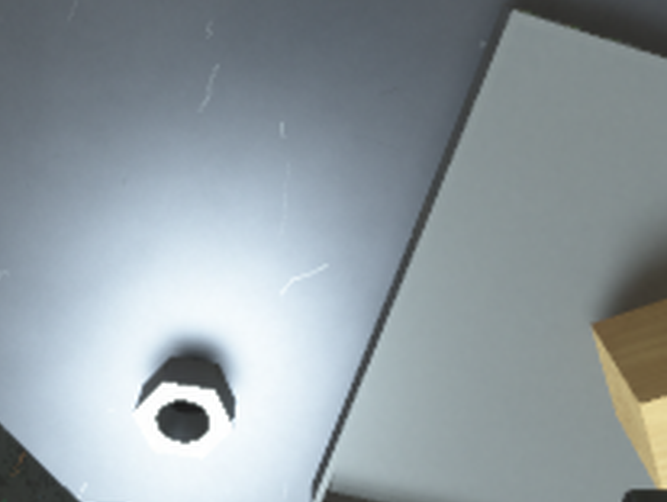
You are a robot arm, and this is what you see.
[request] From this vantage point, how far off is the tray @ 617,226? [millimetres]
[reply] 265 millimetres
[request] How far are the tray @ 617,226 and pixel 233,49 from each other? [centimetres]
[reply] 14.3 centimetres
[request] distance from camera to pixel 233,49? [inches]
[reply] 9.3 inches
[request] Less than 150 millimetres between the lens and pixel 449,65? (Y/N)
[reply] N
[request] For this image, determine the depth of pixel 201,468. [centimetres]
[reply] 31.4 centimetres
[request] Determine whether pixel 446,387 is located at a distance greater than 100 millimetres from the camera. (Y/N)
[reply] Y
